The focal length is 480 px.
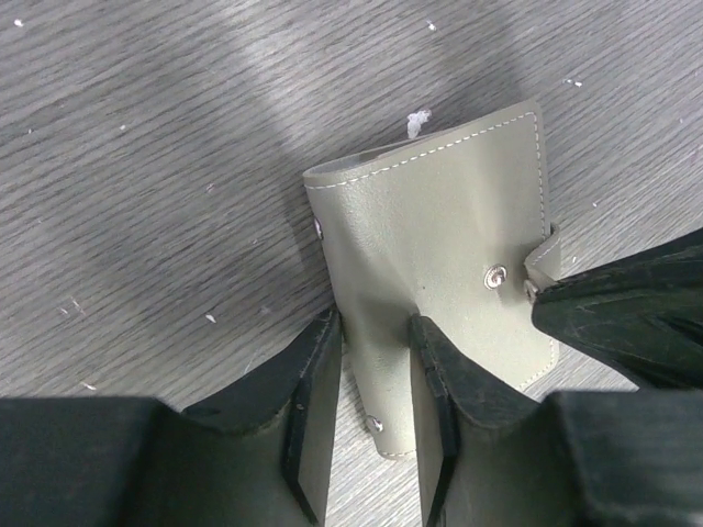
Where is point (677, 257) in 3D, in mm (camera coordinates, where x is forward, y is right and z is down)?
(109, 79, -1)

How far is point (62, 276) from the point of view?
4.61 inches

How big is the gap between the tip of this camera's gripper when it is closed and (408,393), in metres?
0.029

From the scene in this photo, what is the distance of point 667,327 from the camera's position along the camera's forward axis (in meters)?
0.112

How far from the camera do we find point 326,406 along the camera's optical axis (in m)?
0.110

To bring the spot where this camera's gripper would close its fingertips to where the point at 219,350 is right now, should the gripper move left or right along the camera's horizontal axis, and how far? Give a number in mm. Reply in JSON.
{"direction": "left", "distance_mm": 44}

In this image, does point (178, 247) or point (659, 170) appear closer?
point (178, 247)

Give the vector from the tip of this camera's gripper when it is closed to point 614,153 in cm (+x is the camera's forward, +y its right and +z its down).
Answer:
(3.4, 9.9, -6.3)

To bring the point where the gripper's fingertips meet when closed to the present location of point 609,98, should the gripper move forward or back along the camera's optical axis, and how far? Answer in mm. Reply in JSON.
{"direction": "forward", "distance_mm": 23}

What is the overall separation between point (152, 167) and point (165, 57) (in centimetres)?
2.6

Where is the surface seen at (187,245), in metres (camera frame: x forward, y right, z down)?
(0.127, -0.043, -0.005)

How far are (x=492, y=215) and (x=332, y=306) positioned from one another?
0.057 metres

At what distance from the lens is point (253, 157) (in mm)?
127

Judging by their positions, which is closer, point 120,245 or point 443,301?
point 120,245

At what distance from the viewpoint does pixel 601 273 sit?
12.7 centimetres

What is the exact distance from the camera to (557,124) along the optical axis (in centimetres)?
16.6

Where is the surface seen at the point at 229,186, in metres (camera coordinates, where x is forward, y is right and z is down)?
(0.127, -0.032, -0.020)

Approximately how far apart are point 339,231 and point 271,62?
46 millimetres

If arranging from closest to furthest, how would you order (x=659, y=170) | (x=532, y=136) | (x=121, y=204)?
(x=121, y=204) → (x=532, y=136) → (x=659, y=170)

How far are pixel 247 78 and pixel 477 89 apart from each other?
0.072 meters

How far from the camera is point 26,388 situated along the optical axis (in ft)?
0.399

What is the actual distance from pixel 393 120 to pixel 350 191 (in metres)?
0.033

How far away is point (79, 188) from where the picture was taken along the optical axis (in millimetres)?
113

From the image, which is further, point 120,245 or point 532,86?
point 532,86

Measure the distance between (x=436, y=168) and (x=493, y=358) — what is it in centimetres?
7.6

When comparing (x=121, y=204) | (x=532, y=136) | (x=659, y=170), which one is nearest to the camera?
(x=121, y=204)

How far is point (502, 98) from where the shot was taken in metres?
0.153
